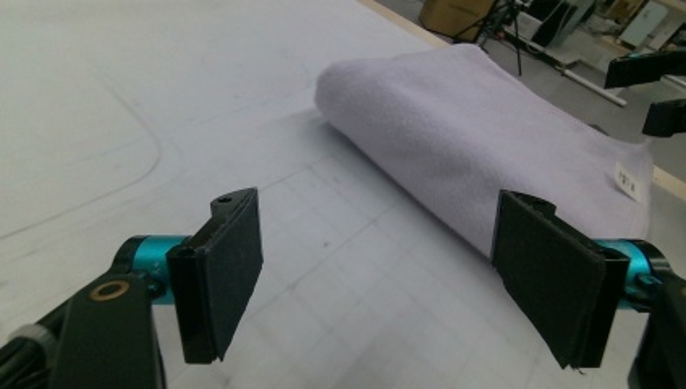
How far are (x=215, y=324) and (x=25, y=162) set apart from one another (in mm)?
141

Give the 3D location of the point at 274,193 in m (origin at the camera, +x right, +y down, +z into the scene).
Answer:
(-0.035, 0.000, 0.176)

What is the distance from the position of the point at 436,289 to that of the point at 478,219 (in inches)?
1.62

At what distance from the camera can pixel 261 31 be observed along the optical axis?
0.299 metres

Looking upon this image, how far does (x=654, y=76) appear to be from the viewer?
280 millimetres

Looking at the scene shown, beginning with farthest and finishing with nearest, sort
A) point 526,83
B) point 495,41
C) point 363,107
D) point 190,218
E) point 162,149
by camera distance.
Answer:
point 495,41 > point 526,83 > point 363,107 > point 162,149 > point 190,218

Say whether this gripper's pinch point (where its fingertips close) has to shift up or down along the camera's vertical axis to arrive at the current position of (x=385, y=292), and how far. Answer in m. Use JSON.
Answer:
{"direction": "down", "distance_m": 0.036}

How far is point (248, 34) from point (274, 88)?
0.261ft

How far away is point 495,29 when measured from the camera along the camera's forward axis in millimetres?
2589

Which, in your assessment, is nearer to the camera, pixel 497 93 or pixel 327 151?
pixel 327 151

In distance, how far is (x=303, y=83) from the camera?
260 millimetres

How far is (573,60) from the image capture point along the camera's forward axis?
282.8 cm

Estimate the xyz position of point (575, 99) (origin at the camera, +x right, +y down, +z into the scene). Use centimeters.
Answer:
(159.9, -65.3, 240.4)

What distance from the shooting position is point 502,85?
0.264 m

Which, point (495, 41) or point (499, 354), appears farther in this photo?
point (495, 41)

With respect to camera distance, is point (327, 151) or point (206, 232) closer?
point (206, 232)

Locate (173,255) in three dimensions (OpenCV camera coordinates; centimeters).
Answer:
(-3.2, 1.1, 6.5)

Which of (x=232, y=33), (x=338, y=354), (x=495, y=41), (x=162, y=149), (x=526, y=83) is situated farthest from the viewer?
(x=495, y=41)

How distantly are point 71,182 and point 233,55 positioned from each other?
0.150 m

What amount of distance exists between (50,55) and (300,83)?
148 mm

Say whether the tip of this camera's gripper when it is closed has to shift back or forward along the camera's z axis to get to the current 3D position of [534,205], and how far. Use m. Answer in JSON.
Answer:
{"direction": "back", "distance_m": 0.026}

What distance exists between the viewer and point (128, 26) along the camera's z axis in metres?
0.245

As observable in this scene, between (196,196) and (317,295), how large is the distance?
72 millimetres

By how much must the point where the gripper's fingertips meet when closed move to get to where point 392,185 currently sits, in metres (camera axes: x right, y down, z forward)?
(0.019, -0.013, 0.094)

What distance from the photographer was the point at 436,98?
21.0 cm

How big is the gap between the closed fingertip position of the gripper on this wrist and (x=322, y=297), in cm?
5.0

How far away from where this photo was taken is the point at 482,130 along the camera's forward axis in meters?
0.201
